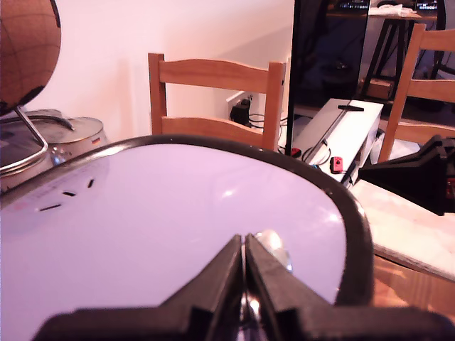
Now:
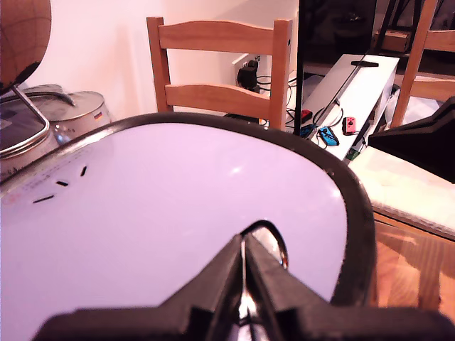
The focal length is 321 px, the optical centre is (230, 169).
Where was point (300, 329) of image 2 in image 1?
on the gripper
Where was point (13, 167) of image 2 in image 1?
[6, 186]
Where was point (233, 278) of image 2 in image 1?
on the gripper
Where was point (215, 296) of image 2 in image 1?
on the gripper
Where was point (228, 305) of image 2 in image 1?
on the gripper
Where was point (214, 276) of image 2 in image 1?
on the gripper
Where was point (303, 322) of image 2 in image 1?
on the gripper
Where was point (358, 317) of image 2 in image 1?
on the gripper
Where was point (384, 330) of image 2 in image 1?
on the gripper
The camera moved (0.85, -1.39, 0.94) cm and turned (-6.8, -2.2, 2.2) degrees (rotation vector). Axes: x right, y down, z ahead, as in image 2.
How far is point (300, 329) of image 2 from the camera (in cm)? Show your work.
In image 1: it moves with the camera, so can't triangulate
Depth by eye ≈ 5.5 cm
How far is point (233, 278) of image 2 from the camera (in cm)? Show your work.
In image 1: it moves with the camera, so can't triangulate
Depth by eye ≈ 10.0 cm
